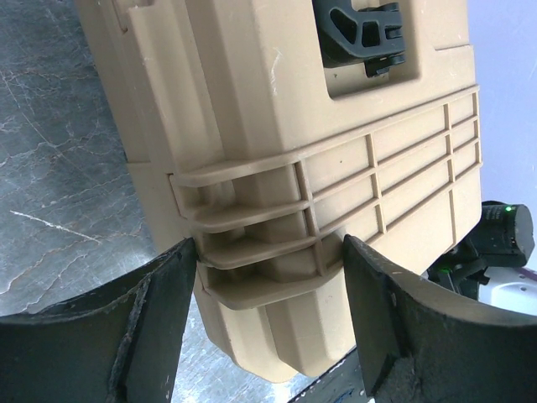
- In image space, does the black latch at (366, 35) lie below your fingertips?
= no
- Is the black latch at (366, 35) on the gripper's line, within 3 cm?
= no
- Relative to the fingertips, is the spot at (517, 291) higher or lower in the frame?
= lower
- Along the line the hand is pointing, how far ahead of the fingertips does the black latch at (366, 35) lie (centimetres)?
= 7.9
